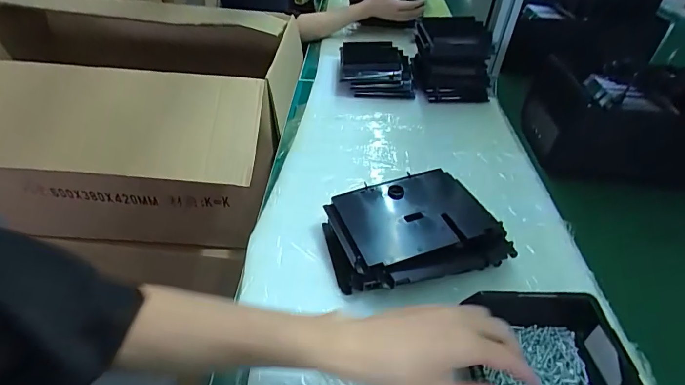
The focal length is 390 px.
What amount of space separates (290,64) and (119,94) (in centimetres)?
43.5

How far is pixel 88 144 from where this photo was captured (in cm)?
60.7

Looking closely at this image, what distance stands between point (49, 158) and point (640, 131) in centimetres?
90.4

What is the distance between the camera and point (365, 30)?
110.8cm

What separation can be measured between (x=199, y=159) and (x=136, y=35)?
0.532m

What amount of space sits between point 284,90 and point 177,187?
1.194ft

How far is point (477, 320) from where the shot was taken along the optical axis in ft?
0.983

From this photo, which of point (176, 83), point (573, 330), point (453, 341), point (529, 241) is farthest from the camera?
point (176, 83)

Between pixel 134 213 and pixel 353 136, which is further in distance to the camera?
pixel 134 213

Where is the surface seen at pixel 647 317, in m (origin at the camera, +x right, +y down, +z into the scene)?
(0.535, 0.220, 0.688)

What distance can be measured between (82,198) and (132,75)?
1.110ft

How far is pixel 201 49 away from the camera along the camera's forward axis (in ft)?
2.903

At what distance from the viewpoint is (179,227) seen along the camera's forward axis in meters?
0.863

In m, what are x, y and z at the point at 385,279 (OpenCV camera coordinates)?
(0.046, 0.094, 0.425)

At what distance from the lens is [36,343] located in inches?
9.68

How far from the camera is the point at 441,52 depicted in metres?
0.753

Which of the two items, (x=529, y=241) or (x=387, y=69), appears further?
(x=387, y=69)

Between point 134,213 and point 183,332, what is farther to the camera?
point 134,213

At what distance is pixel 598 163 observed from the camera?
0.645m

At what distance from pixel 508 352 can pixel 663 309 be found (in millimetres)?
597

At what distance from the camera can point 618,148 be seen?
62.0 cm

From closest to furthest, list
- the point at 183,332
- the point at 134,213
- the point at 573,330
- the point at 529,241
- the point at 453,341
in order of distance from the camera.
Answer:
1. the point at 453,341
2. the point at 183,332
3. the point at 573,330
4. the point at 529,241
5. the point at 134,213

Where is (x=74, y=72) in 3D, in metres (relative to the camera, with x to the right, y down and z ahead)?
(-0.418, -0.188, 0.612)
